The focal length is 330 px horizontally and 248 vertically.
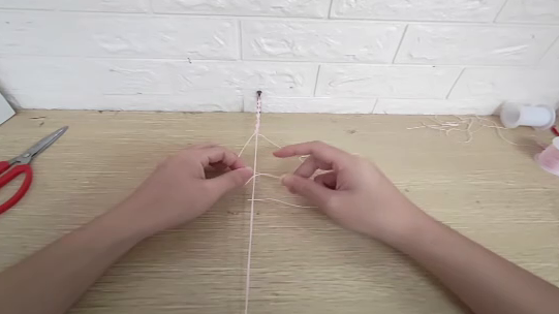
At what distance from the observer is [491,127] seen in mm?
483

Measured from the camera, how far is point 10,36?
0.361 metres

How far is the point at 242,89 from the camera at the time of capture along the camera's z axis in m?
0.444

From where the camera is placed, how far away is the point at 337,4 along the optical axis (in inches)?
12.74

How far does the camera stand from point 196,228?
348 mm

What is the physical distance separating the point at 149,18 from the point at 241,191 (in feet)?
0.915

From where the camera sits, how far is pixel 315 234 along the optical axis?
0.346 meters

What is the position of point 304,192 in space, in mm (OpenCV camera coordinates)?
(24, 43, 326)

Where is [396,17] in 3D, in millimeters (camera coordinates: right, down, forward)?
(136, -212, 339)

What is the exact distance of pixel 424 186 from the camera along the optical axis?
397 millimetres

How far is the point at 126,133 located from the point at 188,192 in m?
0.216

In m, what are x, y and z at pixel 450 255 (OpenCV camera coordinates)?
(0.127, 0.094, 0.267)

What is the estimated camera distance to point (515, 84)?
0.450 m

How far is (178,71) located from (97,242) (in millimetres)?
268

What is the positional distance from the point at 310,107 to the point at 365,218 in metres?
0.258

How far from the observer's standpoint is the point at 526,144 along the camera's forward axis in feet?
1.505

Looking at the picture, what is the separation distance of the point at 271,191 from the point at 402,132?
0.732 ft
